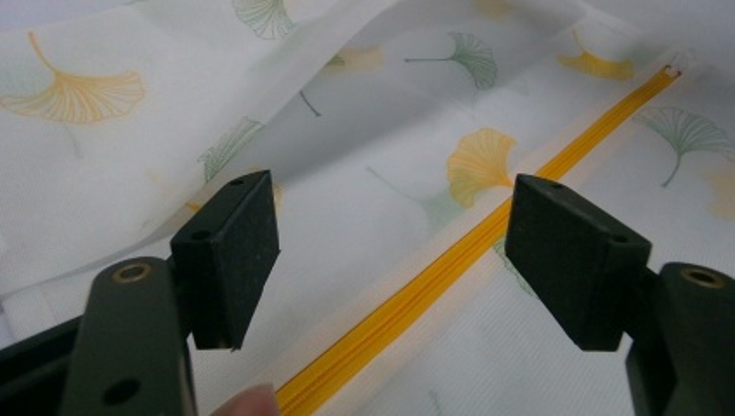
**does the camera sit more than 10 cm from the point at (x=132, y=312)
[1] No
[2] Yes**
1

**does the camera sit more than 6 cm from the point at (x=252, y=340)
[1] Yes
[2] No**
1

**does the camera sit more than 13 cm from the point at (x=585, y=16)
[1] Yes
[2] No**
1

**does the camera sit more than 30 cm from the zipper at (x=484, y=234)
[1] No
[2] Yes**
1

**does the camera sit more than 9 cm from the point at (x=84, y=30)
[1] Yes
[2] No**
1

